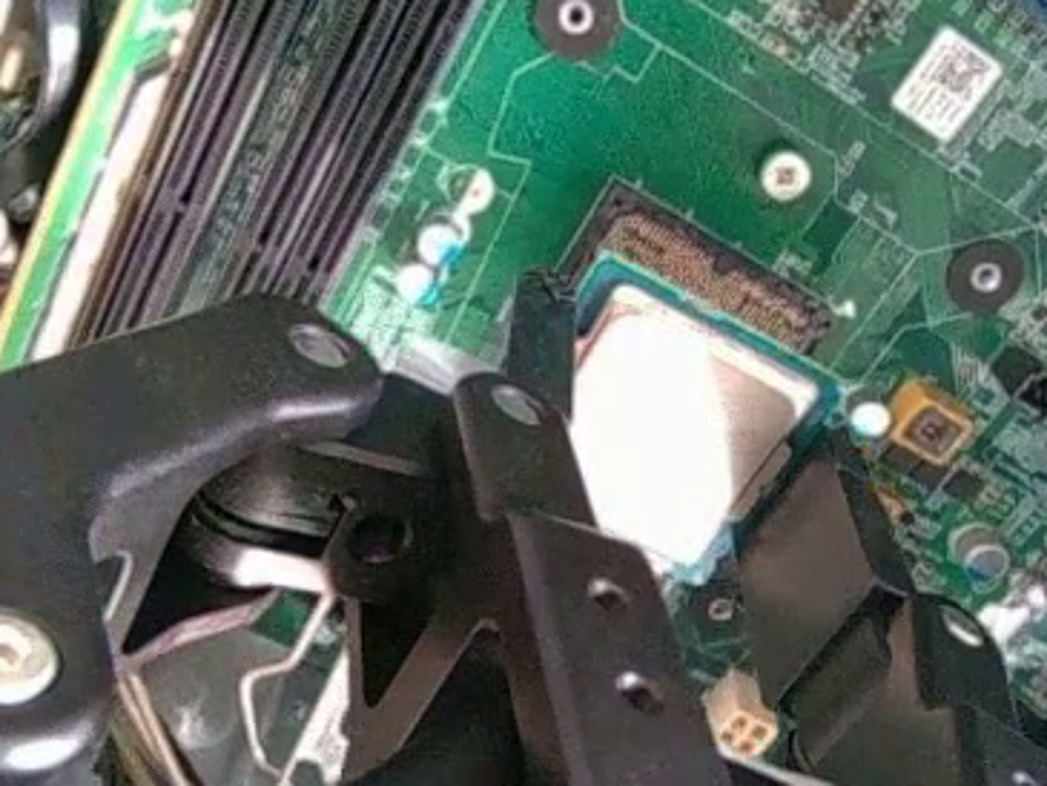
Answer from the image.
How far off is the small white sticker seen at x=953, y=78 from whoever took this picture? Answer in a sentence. From the lens, the small white sticker seen at x=953, y=78 is about 16 cm away.
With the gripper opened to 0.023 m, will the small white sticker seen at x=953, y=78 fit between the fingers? yes
